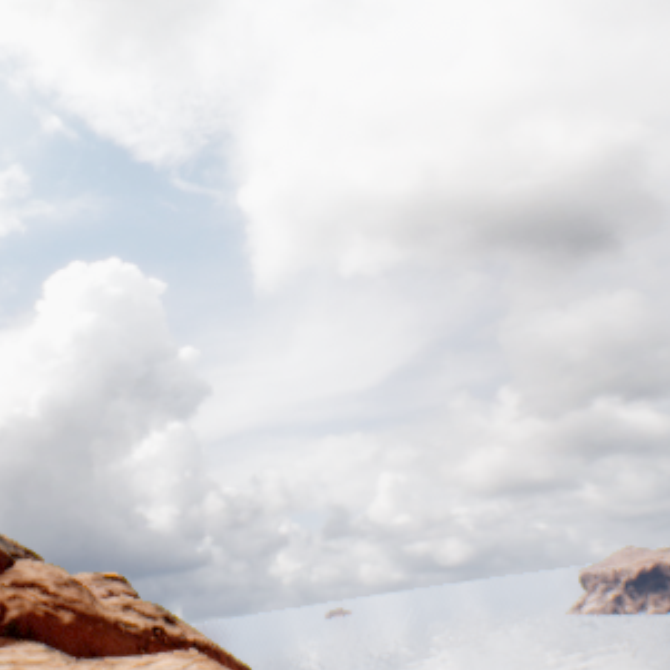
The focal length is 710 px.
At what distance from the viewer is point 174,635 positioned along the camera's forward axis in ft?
121

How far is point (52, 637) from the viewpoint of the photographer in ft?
100

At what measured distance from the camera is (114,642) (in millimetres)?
33379

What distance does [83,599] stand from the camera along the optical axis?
1370 inches

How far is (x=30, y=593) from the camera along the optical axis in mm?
31823

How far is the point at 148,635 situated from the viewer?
116ft

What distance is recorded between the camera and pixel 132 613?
38563mm

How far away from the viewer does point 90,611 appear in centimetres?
3443
